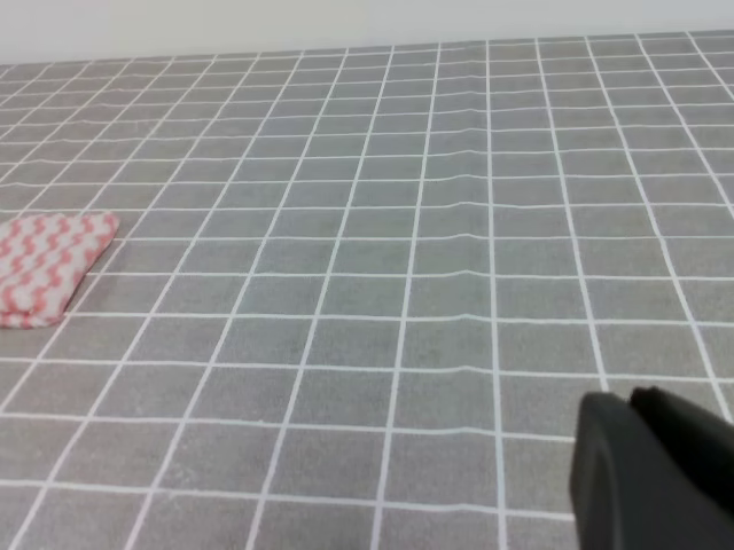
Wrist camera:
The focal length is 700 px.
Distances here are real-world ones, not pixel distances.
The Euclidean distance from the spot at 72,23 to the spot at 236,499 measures 66.5 centimetres.
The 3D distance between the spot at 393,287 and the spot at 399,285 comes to 0.3 centimetres.
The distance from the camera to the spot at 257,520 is 27.0 centimetres.
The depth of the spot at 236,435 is 30.7 centimetres.
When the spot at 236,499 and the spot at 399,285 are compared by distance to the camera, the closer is the spot at 236,499.
